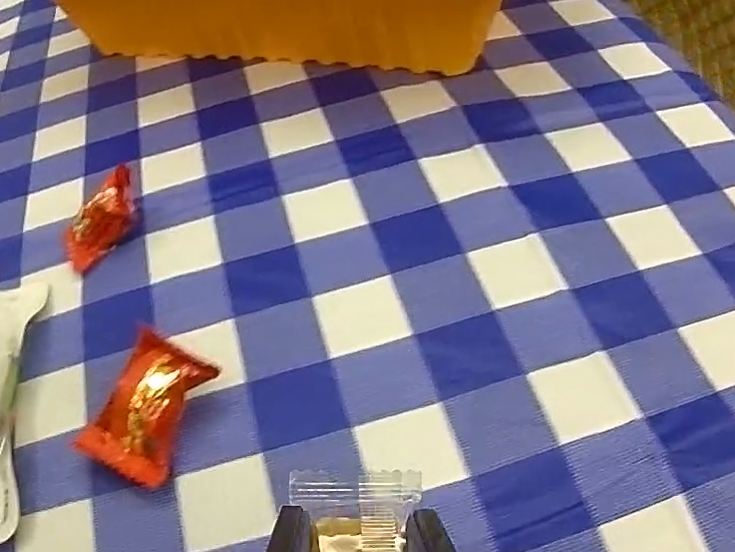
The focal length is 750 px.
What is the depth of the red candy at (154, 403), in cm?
23.6
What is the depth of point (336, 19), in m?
0.316
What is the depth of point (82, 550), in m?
0.211
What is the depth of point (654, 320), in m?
0.237
